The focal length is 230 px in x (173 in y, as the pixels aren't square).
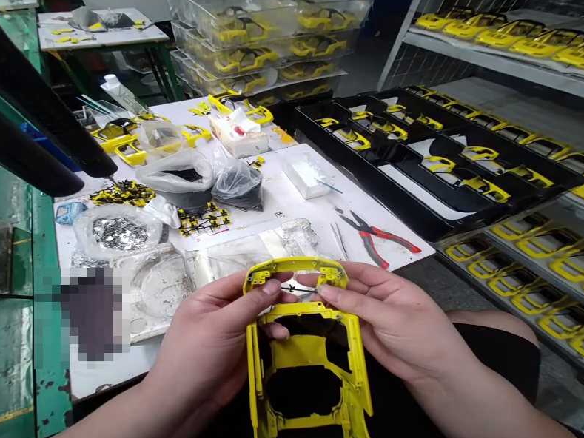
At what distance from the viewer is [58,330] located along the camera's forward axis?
11.19 inches

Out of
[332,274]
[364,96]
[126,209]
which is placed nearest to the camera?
[332,274]

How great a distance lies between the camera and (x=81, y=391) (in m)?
0.243

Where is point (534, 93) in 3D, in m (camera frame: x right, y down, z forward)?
(0.998, -0.678, 1.148)

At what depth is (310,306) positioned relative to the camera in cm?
21.1

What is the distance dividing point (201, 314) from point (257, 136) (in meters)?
0.530

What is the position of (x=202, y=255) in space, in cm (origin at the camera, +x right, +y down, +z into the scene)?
(-15.4, 8.2, 38.0)

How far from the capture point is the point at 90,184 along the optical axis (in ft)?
1.675

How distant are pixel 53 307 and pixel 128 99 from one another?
696 millimetres

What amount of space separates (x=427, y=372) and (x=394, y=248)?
27.8cm

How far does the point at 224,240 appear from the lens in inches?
16.00

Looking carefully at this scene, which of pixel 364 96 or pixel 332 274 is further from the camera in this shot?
pixel 364 96

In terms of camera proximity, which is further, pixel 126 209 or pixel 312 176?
pixel 312 176

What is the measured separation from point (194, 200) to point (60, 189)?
32.8cm

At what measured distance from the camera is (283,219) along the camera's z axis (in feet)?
1.521

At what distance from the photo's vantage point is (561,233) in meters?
0.959

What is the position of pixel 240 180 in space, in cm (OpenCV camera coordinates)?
(-9.0, -8.6, 40.9)

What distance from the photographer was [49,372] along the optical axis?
0.260 metres

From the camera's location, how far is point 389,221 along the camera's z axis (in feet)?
1.566

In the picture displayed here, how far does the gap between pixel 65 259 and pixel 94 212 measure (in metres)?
0.121

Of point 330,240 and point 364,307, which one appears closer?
point 364,307

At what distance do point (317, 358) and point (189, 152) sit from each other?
0.468 m

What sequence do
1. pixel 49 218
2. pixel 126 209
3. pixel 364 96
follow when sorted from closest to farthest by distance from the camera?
pixel 126 209
pixel 49 218
pixel 364 96
